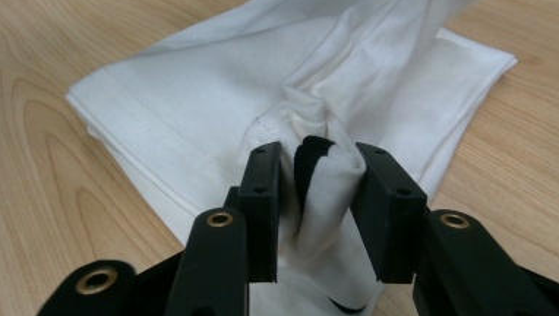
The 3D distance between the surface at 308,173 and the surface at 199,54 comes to 4.1 inches.
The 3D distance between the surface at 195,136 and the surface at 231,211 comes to 2.6 inches.
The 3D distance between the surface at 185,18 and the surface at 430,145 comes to 7.5 inches.
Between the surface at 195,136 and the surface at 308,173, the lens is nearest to the surface at 308,173.
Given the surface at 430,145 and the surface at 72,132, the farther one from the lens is the surface at 72,132.
